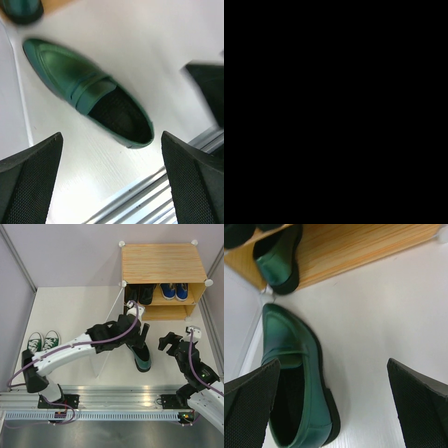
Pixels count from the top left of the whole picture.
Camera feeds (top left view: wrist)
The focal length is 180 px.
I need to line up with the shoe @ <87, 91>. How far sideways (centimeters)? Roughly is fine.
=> Looks like 4 centimeters to the left.
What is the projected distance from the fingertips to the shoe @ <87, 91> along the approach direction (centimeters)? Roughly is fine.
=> Approx. 15 centimeters.
